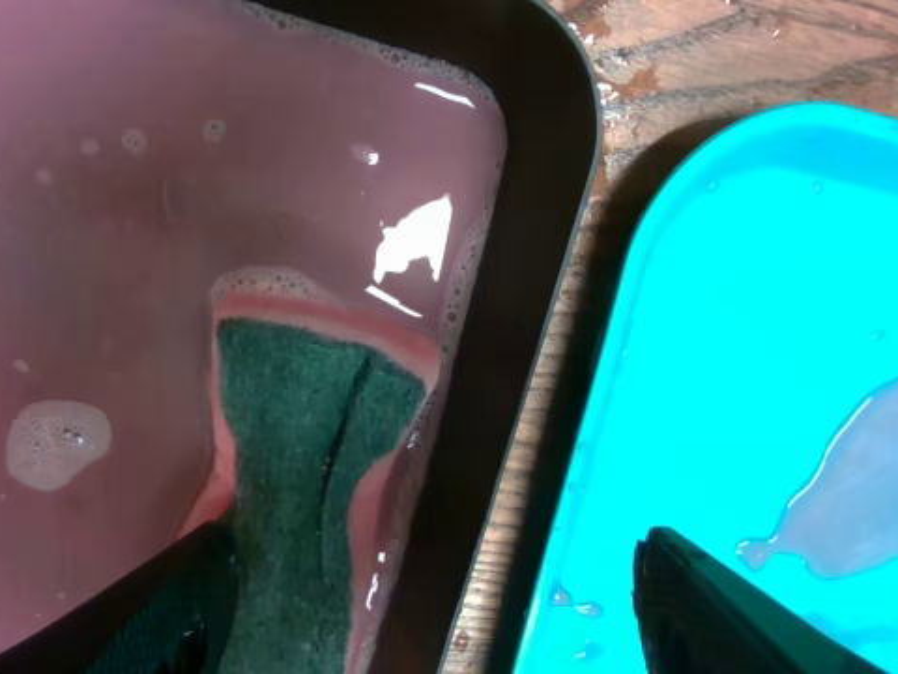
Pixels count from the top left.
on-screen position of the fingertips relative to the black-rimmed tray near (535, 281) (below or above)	below
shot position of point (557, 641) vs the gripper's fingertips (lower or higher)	lower
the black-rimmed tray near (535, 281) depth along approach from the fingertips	5.1 centimetres
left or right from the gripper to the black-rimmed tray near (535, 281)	right
